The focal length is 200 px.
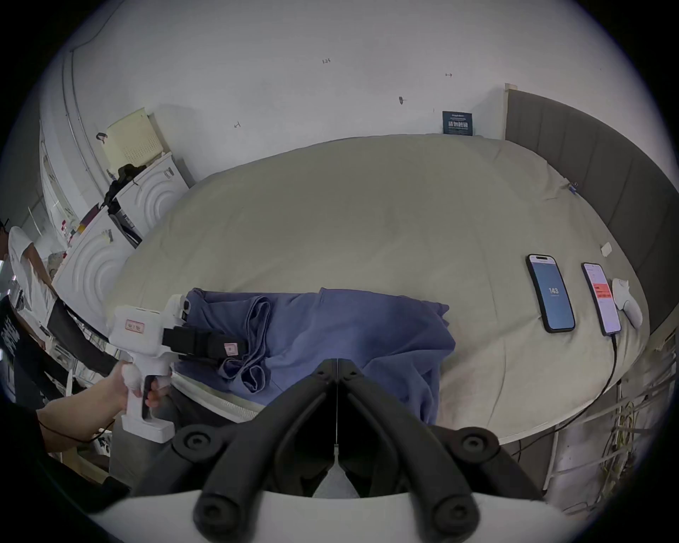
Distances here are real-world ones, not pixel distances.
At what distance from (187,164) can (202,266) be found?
56.33 inches

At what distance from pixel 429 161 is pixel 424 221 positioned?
13.29 inches

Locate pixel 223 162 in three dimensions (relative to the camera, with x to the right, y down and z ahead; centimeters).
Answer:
(-84.8, -79.5, 116.8)

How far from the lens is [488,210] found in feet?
1.135

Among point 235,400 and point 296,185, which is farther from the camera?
point 296,185

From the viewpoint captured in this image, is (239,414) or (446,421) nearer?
(446,421)

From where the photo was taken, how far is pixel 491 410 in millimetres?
155

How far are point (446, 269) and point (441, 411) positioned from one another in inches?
8.16

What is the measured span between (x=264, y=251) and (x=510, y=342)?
46.6cm

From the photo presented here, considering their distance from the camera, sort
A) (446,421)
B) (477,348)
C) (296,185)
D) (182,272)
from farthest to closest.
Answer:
(296,185) → (182,272) → (477,348) → (446,421)

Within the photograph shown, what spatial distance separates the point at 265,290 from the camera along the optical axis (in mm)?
341

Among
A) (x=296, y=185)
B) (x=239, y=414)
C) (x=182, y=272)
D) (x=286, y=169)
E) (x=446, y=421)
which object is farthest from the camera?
(x=286, y=169)

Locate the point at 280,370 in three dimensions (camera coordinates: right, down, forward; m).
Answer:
(-0.079, 0.131, 0.241)

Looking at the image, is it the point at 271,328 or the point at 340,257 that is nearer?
the point at 271,328

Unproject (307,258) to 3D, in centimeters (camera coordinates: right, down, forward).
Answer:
(-6.0, -2.4, 36.9)

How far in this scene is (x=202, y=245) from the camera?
0.505 meters

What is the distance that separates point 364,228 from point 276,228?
209 mm

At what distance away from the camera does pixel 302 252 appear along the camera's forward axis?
1.251 feet

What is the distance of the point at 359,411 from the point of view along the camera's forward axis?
0.066m

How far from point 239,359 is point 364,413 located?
25.8 cm

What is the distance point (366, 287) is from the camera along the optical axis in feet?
0.994

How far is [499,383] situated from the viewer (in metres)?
0.172

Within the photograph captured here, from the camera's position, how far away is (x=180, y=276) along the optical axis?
43.6cm
